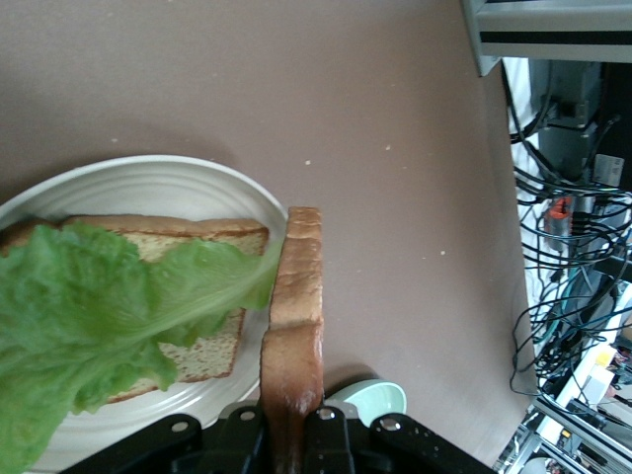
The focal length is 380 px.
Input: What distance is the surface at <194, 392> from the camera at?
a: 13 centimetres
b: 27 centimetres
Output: b
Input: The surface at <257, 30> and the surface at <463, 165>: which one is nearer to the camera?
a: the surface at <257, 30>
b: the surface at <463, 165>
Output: a
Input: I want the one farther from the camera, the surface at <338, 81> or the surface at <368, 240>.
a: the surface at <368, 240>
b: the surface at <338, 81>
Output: a
